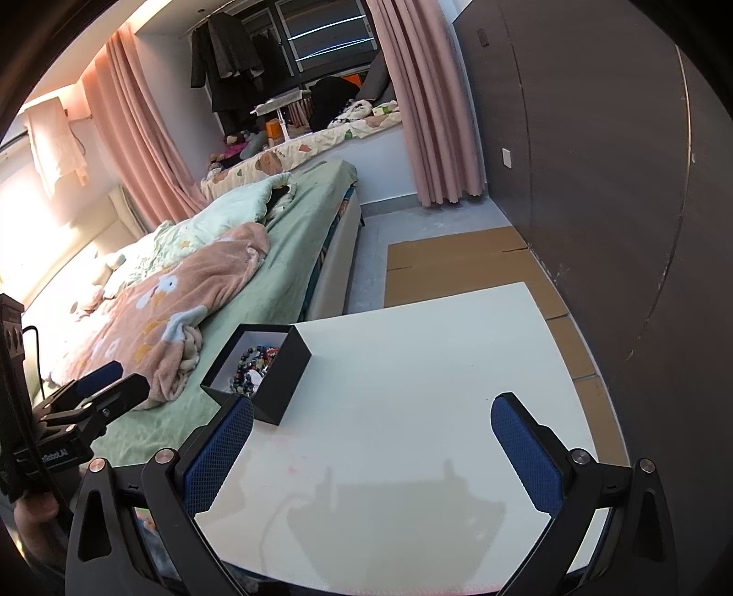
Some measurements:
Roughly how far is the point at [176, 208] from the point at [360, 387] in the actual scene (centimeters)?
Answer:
Estimated: 222.5 centimeters.
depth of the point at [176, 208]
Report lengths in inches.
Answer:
It's roughly 66.8 inches from the lens.
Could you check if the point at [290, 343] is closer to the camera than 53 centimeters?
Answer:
yes
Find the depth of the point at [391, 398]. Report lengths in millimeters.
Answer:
Approximately 307 millimeters.
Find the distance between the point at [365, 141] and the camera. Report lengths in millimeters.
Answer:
I'd estimate 1495 millimeters.
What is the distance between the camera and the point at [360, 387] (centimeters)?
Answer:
33.1 centimeters or so.
